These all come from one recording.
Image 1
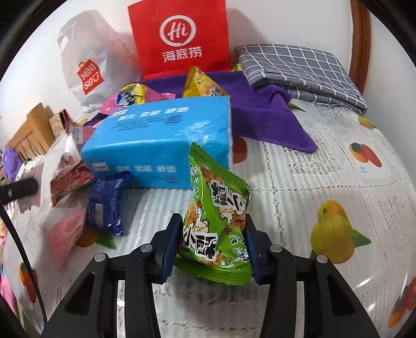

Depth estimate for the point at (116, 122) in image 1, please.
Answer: 14.3 cm
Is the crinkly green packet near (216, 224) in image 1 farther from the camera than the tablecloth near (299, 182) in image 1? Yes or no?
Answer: no
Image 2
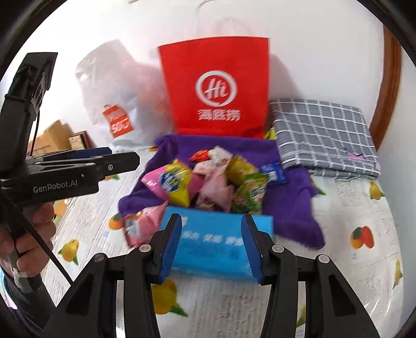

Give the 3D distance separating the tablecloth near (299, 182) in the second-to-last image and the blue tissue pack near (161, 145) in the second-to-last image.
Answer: 13.6 cm
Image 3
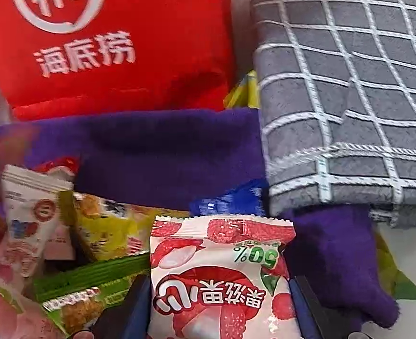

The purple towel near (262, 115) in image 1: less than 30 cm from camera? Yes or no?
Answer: yes
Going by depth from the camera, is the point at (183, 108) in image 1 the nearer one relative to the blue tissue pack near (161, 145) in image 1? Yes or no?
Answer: no
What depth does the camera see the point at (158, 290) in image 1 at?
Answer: 9.2 cm
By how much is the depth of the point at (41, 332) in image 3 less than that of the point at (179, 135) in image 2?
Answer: 29.0 cm
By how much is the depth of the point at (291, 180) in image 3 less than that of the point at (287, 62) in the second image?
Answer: 16.8 cm
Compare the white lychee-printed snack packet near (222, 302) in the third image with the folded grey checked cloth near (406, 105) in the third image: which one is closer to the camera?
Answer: the white lychee-printed snack packet
